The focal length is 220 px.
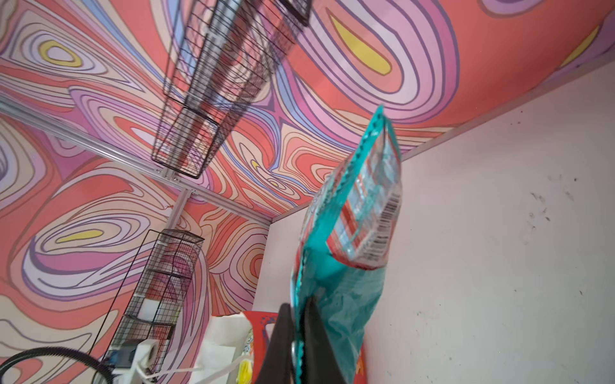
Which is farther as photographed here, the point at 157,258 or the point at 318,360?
the point at 157,258

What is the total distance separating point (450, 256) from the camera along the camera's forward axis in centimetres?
34.9

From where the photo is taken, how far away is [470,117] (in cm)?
42.3

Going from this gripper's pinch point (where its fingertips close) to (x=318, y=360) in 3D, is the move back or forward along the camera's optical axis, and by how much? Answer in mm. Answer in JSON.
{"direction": "back", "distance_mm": 32}

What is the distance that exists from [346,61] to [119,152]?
802mm

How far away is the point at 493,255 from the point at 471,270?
0.112 ft

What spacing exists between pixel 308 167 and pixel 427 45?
1.279ft

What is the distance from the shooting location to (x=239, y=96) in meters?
0.494

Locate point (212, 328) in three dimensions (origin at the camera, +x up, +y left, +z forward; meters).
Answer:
(-0.217, 0.139, 0.364)

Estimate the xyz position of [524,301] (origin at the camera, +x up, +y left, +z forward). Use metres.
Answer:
(-0.127, -0.285, 0.266)

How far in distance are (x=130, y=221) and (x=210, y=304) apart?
38.9 centimetres

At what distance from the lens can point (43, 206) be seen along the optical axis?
0.623 meters

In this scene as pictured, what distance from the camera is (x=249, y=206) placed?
3.153ft

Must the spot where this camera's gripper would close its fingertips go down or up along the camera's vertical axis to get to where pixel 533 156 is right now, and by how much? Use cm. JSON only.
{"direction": "up", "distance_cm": 9.8}

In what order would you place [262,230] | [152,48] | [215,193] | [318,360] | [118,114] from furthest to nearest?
[262,230]
[215,193]
[118,114]
[152,48]
[318,360]

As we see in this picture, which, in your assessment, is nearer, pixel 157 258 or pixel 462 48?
pixel 462 48

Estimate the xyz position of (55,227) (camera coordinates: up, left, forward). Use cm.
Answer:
(-9.8, 69.6, 62.5)

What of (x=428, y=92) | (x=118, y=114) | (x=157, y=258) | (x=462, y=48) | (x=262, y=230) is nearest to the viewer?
(x=462, y=48)

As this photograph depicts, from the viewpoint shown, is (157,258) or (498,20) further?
(157,258)

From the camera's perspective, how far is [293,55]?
406 mm

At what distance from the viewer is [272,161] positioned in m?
0.676

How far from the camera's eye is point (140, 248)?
72.2 cm

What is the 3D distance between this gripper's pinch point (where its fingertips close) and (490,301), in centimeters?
34.2

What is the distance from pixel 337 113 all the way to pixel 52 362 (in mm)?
920

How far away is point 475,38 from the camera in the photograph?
32.8 cm

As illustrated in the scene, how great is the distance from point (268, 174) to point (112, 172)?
53.7 centimetres

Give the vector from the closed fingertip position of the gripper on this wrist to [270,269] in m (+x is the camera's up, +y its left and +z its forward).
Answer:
(-0.228, 0.093, 0.723)
